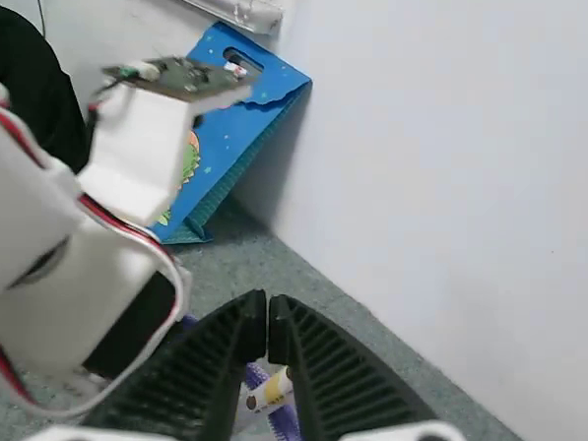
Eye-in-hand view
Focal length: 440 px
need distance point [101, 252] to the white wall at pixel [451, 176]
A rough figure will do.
38 cm
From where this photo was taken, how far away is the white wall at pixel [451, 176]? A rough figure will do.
44 cm
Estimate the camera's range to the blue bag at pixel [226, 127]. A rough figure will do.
56 cm
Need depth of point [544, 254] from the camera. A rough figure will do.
39 cm
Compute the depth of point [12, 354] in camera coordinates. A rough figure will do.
11 cm
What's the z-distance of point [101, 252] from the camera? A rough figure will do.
12 cm
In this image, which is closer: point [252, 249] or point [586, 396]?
point [586, 396]
